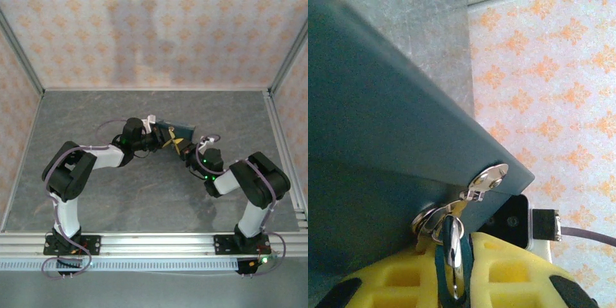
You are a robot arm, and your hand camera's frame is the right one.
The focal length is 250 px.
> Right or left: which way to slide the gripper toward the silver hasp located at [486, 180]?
Right
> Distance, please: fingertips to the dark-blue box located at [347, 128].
6cm
